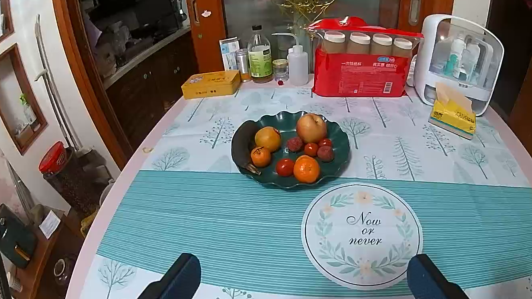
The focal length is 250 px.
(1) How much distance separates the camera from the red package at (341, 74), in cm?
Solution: About 61.5 cm
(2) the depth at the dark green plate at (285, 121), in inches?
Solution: About 22.3 in
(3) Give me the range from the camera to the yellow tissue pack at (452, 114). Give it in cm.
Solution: About 54.1 cm
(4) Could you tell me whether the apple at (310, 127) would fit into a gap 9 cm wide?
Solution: Yes
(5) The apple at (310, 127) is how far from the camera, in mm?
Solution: About 483 mm
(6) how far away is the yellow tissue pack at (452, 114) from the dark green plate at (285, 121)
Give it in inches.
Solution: About 17.3 in
